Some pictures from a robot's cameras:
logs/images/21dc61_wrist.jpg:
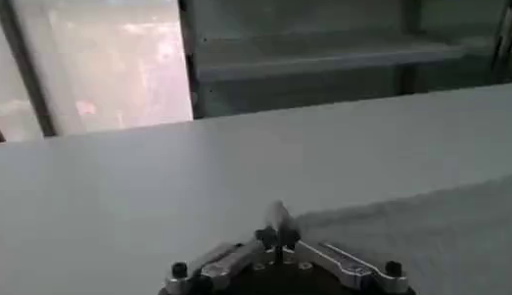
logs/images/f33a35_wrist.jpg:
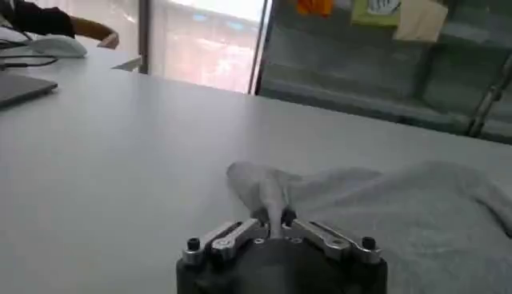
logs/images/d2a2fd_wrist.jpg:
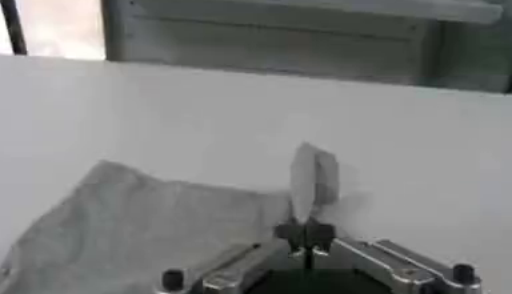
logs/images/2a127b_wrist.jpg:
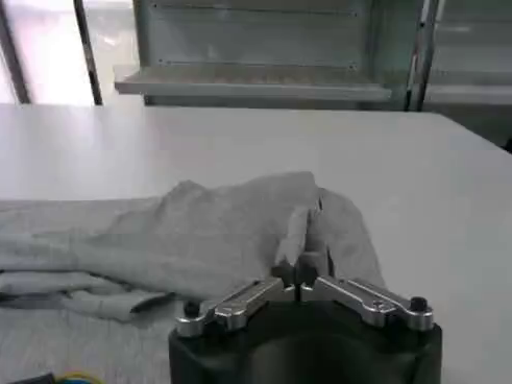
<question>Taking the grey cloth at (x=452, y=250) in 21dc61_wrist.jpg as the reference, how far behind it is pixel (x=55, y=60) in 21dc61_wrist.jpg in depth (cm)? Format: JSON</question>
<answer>{"result_cm": 119.5}</answer>
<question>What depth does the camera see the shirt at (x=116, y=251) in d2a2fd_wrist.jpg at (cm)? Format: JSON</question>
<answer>{"result_cm": 21.4}</answer>
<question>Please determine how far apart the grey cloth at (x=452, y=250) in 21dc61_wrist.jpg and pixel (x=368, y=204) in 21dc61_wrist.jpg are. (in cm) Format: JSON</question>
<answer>{"result_cm": 6.8}</answer>
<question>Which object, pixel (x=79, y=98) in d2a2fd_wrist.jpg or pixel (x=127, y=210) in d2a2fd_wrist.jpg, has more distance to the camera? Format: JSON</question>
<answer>{"result": "pixel (x=79, y=98) in d2a2fd_wrist.jpg"}</answer>
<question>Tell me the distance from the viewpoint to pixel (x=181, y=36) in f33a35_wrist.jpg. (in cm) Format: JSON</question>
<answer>{"result_cm": 161.8}</answer>
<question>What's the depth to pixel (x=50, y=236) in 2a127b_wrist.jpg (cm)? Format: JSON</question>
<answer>{"result_cm": 25.3}</answer>
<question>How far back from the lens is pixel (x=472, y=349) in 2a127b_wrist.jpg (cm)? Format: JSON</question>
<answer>{"result_cm": 18.0}</answer>
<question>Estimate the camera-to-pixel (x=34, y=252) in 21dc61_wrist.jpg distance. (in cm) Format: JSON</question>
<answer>{"result_cm": 22.9}</answer>
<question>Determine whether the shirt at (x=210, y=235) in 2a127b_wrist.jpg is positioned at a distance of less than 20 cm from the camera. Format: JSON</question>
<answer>{"result": false}</answer>
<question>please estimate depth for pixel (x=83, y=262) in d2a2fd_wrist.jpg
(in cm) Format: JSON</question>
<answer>{"result_cm": 20.8}</answer>
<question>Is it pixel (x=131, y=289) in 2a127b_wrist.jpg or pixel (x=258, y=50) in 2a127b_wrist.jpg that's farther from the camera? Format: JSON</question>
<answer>{"result": "pixel (x=258, y=50) in 2a127b_wrist.jpg"}</answer>
